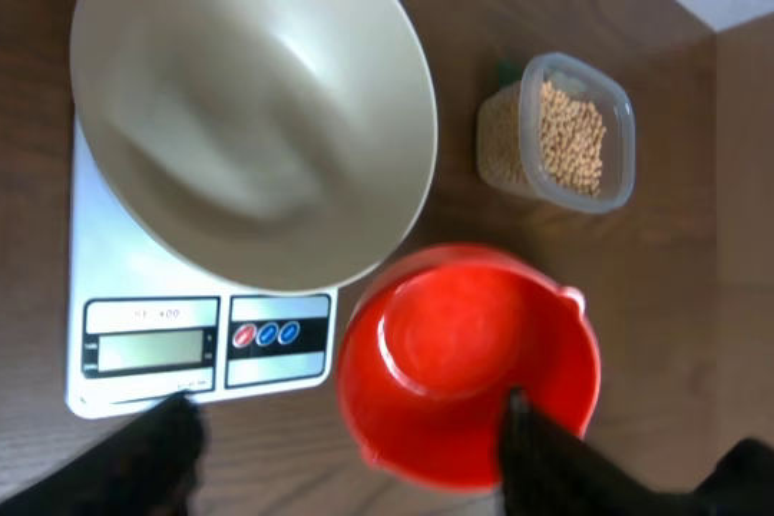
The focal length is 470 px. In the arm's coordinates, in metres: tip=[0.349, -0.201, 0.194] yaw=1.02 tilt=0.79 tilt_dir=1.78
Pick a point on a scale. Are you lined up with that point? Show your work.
Scale: pixel (175, 330)
Where the gripper would land if lowered straight down: (145, 337)
Offset right in the image ≈ 0.015 m
Offset up in the image ≈ 0.003 m
Image right, in the arm's axes = (cos(yaw), sin(yaw)) = (cos(1.02), sin(1.02)) = (0.523, 0.852)
Image up, in the arm's axes = (-sin(yaw), cos(yaw)) = (-0.852, 0.523)
Move = offset right · image right + offset up · image up = 0.015 · (0.523, 0.852) + 0.003 · (-0.852, 0.523) = (0.005, 0.014) m
New position = tip + move = (0.349, -0.201) + (0.005, 0.014) = (0.354, -0.187) m
Distance to move = √(0.005² + 0.014²) = 0.015 m
Lined up (within 0.02 m)? 0.015 < 0.02, so yes
